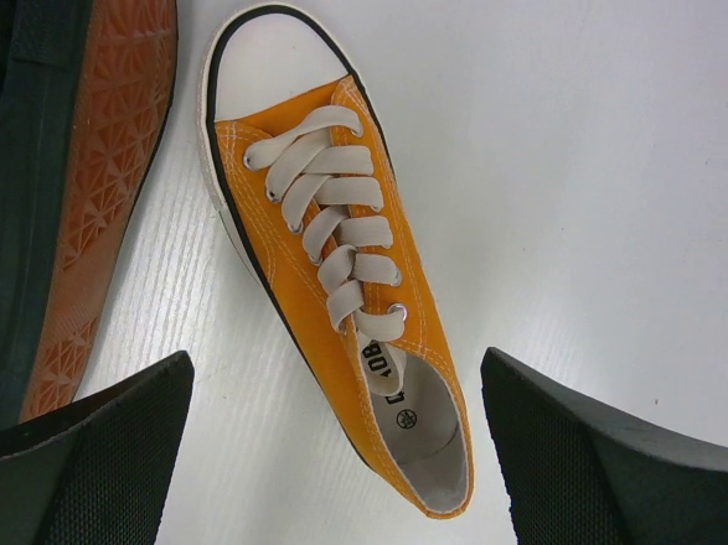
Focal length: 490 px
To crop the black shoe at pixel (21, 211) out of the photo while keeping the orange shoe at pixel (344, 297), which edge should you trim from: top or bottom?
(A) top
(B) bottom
A
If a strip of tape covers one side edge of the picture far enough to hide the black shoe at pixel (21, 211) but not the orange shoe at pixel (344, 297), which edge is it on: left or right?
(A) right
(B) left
B
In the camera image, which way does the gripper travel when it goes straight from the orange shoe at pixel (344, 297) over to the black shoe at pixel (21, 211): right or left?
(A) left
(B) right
A
